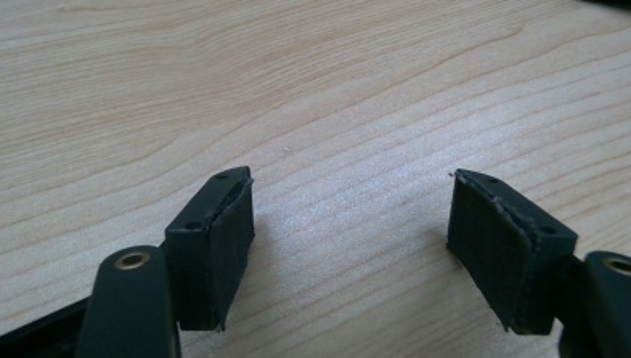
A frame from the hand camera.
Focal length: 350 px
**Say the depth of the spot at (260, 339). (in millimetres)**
93 millimetres

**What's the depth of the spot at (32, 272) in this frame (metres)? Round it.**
0.10 metres

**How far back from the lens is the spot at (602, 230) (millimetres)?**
107 millimetres

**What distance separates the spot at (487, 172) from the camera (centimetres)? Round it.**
12 centimetres

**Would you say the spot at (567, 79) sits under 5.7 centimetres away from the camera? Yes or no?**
no

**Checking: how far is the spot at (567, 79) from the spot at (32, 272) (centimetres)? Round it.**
20 centimetres

